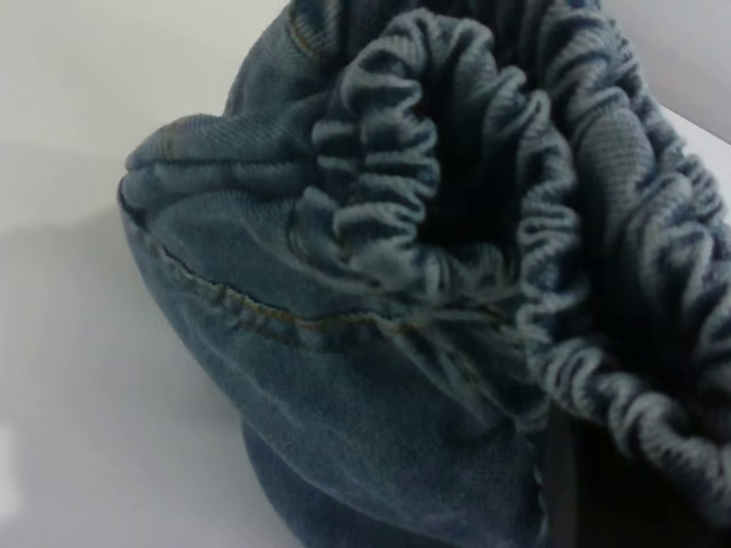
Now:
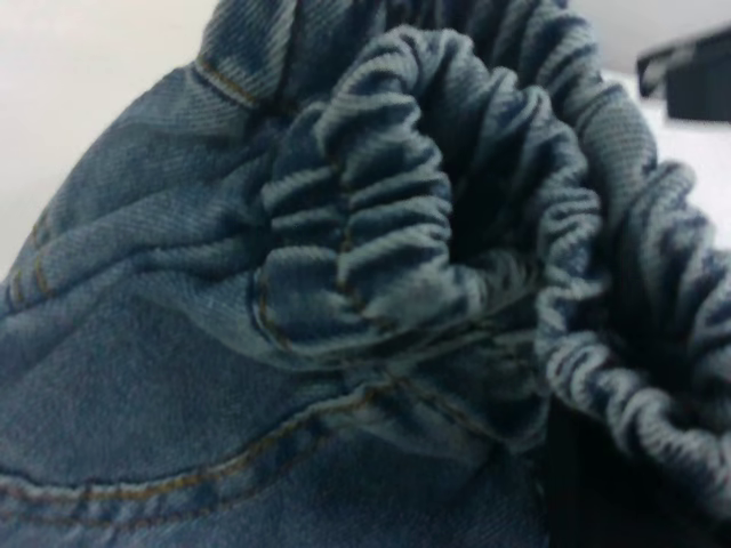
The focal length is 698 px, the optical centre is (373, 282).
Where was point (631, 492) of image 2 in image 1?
on the gripper
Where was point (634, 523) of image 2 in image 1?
on the gripper
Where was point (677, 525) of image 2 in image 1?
on the gripper
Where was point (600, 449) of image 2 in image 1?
on the gripper
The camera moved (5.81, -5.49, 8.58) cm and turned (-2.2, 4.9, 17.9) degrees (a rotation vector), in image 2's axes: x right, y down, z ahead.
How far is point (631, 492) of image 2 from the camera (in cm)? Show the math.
Same point in image 1: it moves with the camera, so can't triangulate
Depth by eye: about 9.2 cm
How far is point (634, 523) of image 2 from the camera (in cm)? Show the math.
Same point in image 1: it moves with the camera, so can't triangulate
Depth by eye: about 8.5 cm
